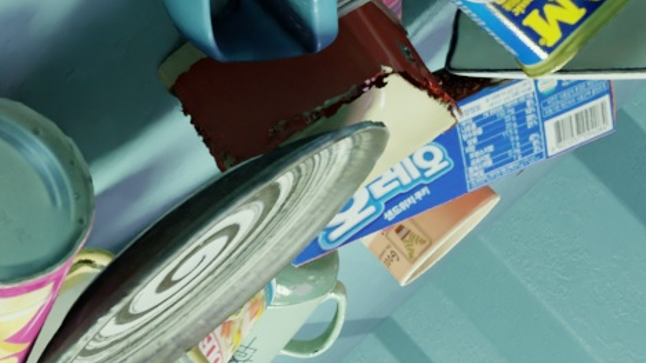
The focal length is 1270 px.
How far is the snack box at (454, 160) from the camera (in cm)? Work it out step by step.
Edges: (297, 257), (615, 121)
Physical size ≈ 19.1 cm
Apparent size = √((615 - 297)² + (257 - 121)²) = 346 px
Depth = focal length · physical size / apparent size = 1270 · 19.1 / 346 = 70.1 cm
